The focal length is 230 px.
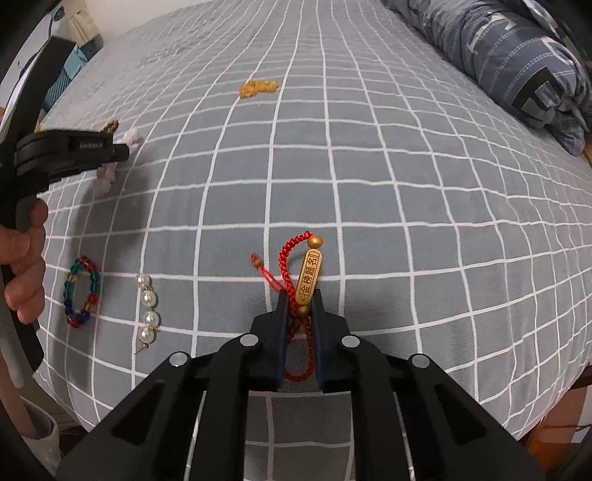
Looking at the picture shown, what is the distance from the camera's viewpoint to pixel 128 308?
127 mm

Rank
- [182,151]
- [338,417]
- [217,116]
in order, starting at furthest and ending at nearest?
[217,116] > [182,151] > [338,417]

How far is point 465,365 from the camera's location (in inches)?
4.35

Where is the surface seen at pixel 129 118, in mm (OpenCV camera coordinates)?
(-248, -177, 221)

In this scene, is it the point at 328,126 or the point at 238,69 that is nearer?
the point at 328,126

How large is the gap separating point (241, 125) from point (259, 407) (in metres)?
0.229

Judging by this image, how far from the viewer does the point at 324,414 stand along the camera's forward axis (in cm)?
10.5

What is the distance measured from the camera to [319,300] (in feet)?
0.342

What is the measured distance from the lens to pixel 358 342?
69 millimetres

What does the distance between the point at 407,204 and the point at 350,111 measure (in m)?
0.116

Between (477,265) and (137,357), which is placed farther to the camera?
(477,265)

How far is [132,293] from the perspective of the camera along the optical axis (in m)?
0.132

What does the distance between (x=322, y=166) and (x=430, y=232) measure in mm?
99

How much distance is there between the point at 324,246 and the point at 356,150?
0.094m

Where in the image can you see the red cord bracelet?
(283,258)

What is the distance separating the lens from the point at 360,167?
0.570ft

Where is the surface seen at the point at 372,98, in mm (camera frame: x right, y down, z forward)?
(80, -163, 215)

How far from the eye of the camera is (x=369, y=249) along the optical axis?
14.8 centimetres
